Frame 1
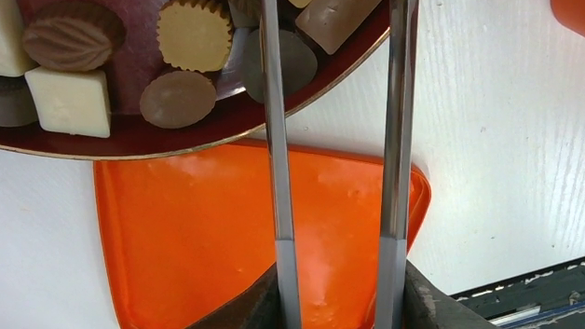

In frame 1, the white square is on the left.
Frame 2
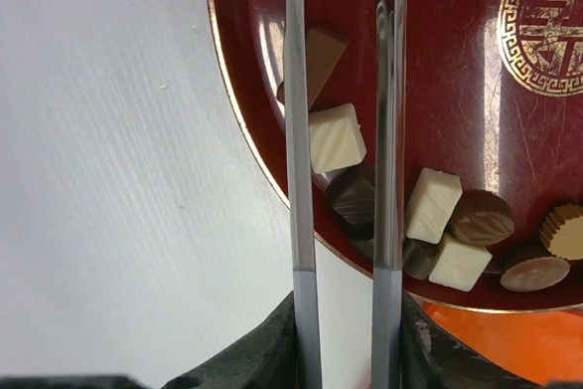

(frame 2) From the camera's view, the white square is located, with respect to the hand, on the right.
